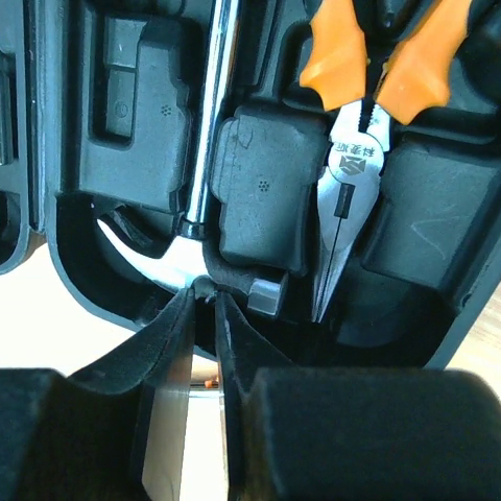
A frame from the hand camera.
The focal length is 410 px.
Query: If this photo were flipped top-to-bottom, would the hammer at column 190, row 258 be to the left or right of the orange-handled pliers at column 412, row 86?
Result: left
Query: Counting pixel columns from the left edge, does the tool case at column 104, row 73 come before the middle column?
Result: yes
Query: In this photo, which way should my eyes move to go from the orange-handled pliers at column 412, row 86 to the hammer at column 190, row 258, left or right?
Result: left
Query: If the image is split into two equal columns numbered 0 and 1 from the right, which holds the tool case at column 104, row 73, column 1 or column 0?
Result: column 1
